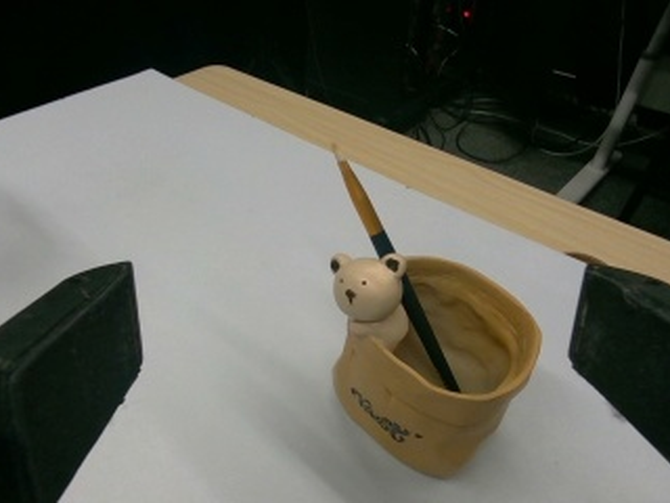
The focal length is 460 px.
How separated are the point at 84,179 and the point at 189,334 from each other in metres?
0.21

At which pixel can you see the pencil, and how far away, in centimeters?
(423, 327), 22.3 centimeters

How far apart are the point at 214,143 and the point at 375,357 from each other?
328mm

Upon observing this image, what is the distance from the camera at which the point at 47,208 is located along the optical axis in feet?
1.20

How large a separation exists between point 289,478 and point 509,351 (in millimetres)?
119

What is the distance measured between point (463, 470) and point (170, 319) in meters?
0.19

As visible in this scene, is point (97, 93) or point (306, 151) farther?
point (97, 93)

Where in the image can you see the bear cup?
(459, 395)

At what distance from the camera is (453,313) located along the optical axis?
23.0cm

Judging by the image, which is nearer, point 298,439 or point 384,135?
point 298,439

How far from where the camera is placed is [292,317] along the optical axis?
288mm

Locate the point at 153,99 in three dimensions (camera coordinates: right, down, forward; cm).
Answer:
(-20.9, -17.5, 51.4)

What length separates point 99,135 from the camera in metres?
0.45

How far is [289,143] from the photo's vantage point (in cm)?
44.4

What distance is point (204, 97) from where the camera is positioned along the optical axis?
51.9cm

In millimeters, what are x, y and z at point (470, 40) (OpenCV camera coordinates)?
(521, -815, 1778)

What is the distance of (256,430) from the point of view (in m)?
0.23

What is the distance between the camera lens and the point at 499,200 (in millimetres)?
412
